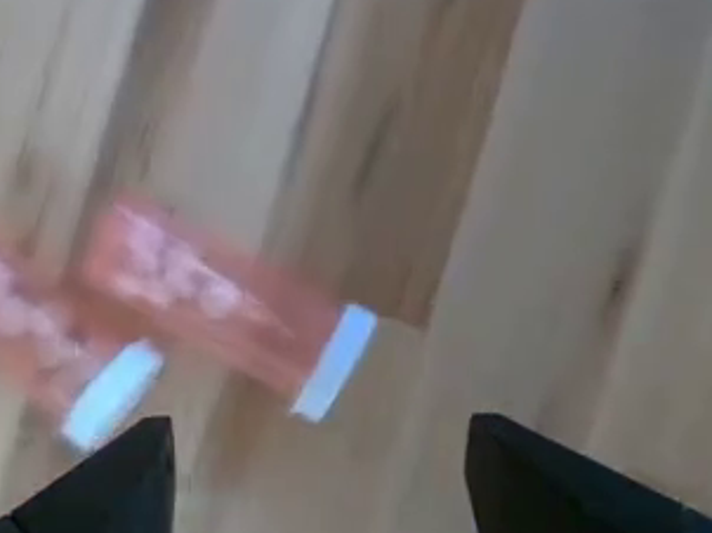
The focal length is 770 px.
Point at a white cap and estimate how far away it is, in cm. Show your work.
Pixel: (121, 383)
Edge pixels: (72, 441), (153, 346)
Apparent size = sqrt((153 - 72)^2 + (441 - 346)^2) = 125 px
Real size ≈ 2.7 cm
Distance from the camera = focal length * real size / apparent size = 770 * 2.7 / 125 = 16.6 cm
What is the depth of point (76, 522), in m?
0.07
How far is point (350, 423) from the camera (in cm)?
18.2
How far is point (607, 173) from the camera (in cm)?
18.0
